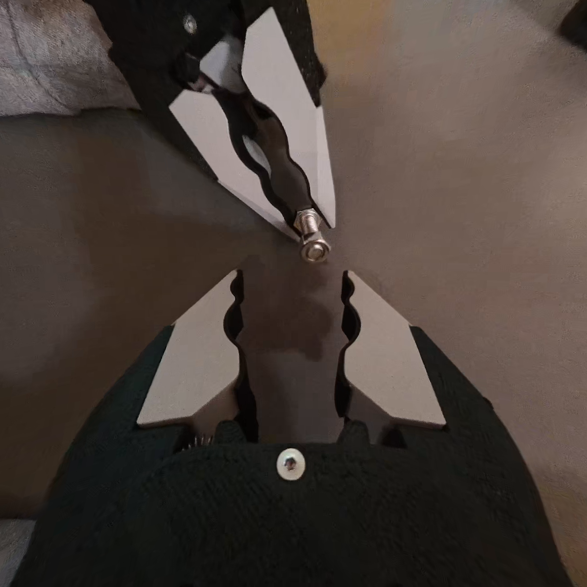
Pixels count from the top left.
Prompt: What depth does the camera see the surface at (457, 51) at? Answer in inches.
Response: 8.5 in

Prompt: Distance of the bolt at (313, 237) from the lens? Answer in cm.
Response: 13.5 cm

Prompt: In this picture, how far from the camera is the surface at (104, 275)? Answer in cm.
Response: 16.9 cm

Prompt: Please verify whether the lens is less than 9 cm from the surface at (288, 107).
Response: Nope

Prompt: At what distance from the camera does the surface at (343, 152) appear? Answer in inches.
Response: 7.6 in

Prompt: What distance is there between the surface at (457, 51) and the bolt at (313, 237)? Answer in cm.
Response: 23.9 cm

